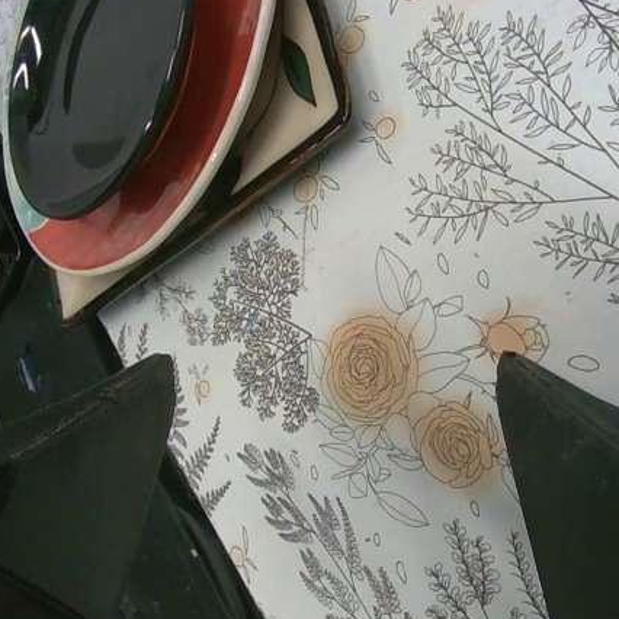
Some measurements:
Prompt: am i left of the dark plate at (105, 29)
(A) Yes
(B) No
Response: B

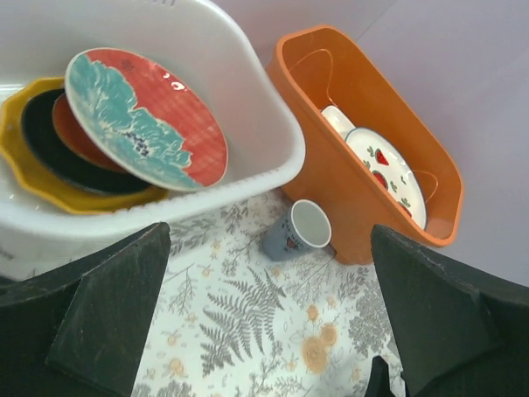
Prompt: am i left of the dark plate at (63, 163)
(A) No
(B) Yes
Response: A

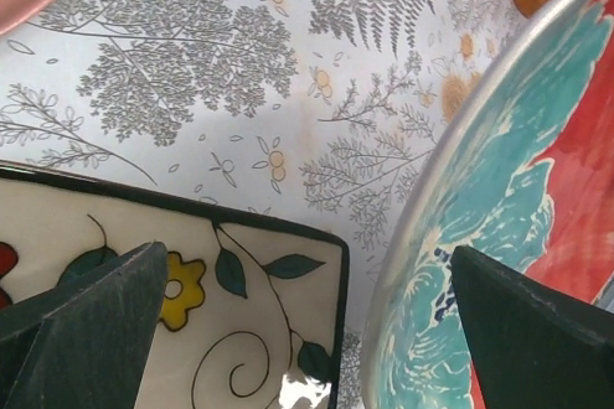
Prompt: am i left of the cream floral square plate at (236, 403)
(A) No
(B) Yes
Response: A

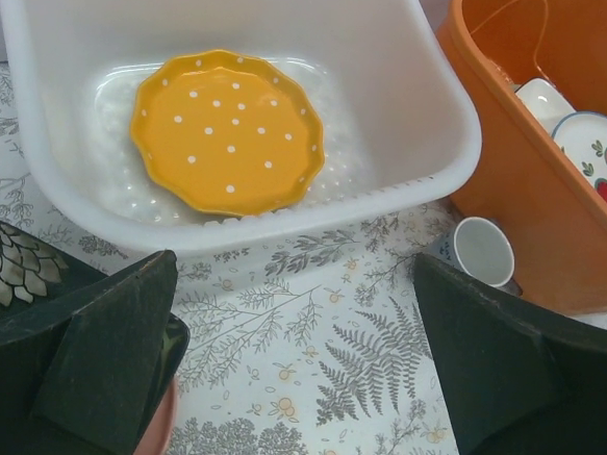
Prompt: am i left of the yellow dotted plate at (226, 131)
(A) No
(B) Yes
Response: A

